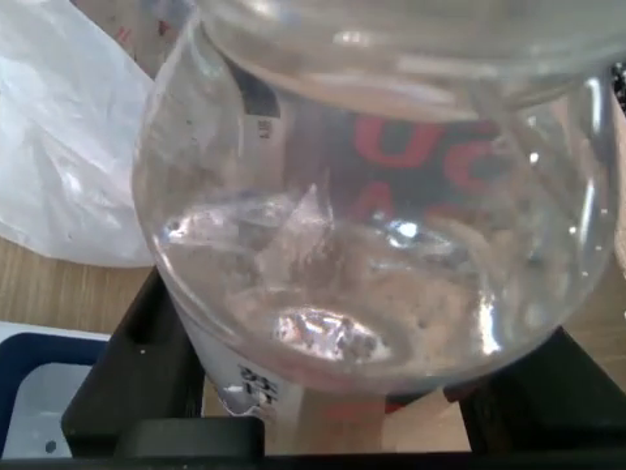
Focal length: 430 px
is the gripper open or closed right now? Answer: it's open, with its two black fingers spread apart.
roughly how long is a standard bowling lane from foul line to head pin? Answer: about 60 feet
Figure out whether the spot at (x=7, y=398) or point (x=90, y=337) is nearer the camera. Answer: The spot at (x=7, y=398).
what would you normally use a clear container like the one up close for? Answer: it's normally used for holding things like drinks or food.
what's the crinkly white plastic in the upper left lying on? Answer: a wooden surface
